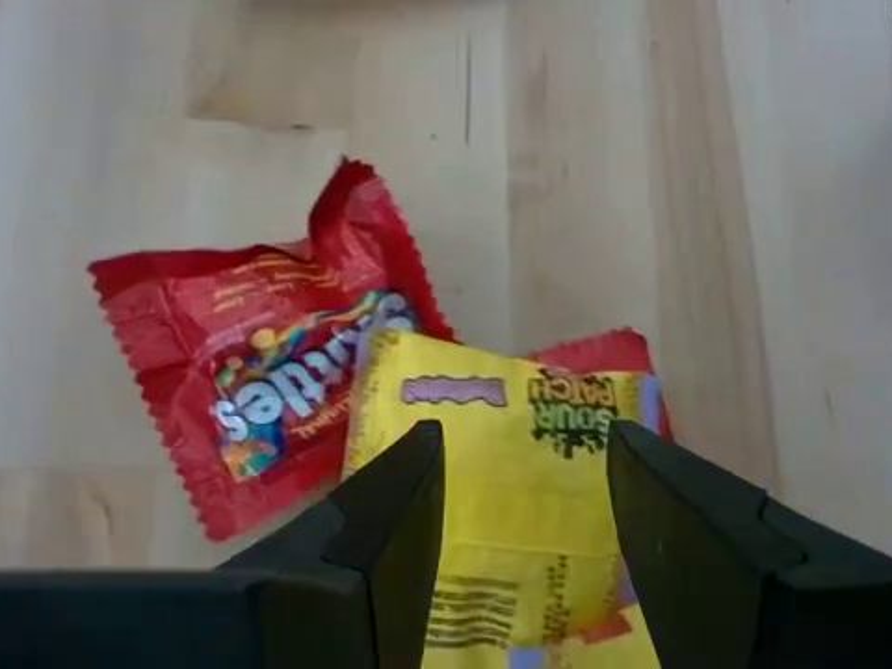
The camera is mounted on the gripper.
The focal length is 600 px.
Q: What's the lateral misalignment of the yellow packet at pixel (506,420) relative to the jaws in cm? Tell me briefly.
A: 0.3 centimeters to the left, approximately.
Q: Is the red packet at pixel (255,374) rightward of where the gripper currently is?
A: no
